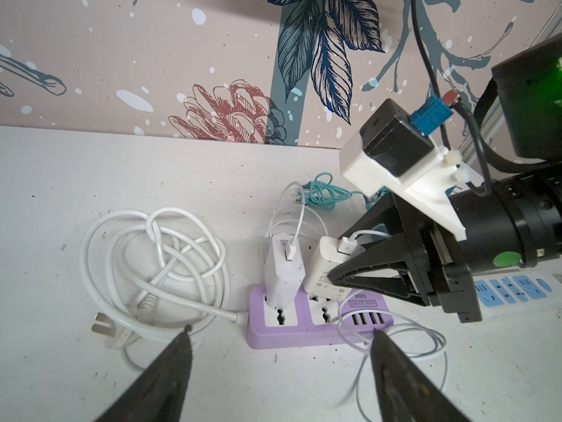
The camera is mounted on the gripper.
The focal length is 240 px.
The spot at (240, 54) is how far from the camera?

approximately 474 millimeters

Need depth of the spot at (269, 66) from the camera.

approximately 500 millimeters

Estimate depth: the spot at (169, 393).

approximately 79 millimeters

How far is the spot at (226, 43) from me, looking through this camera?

approximately 456 millimeters

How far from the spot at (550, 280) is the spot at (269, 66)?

approximately 600 millimeters

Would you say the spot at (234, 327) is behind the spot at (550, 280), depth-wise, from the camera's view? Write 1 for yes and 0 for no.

0

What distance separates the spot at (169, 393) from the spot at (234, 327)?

approximately 188 millimeters

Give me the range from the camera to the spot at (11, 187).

approximately 325 millimeters

